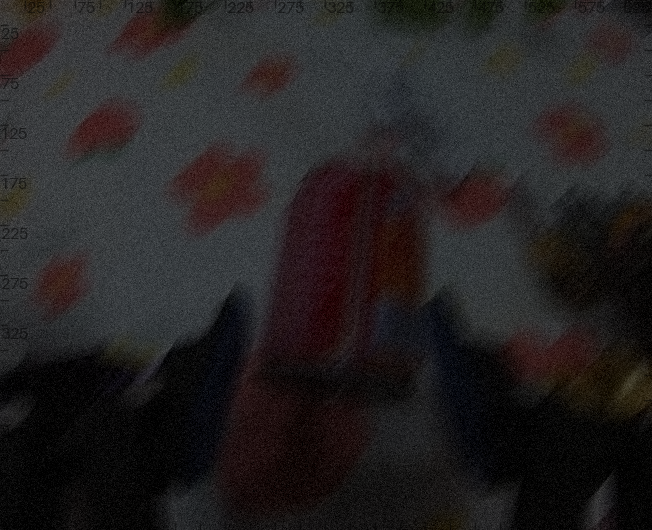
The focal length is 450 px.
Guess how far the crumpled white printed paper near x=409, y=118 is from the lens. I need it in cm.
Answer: 24.4 centimeters
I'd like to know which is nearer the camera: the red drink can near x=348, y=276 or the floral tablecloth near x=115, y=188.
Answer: the red drink can
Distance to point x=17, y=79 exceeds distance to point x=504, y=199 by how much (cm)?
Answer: 3.9 centimeters
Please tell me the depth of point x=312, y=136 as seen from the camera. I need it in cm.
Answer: 26.9 centimeters
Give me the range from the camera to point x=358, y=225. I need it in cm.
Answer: 16.9 centimeters
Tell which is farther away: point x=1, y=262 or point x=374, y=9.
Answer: point x=374, y=9
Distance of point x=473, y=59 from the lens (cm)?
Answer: 30.7 centimeters
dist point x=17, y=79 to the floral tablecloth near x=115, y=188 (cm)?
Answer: 17.5 centimeters
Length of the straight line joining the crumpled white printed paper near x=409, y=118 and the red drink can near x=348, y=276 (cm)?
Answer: 12.6 centimeters
